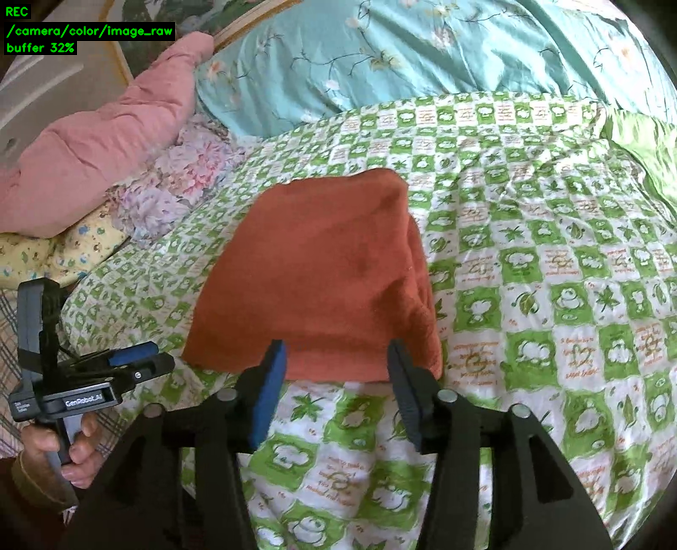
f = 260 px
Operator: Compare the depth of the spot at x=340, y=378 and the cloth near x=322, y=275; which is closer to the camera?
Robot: the spot at x=340, y=378
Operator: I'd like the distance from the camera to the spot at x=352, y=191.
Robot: 297 mm
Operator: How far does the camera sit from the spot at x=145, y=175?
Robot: 530 mm
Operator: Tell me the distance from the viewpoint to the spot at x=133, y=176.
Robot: 514 mm
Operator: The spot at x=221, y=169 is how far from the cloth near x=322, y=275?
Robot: 572 mm
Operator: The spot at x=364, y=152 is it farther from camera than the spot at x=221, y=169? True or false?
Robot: false
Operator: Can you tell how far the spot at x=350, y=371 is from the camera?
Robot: 176 mm
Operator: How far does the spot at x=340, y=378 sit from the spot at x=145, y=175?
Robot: 722 mm
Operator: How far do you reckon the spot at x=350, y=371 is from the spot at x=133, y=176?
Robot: 747 mm
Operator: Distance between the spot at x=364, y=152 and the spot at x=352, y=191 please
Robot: 192 mm
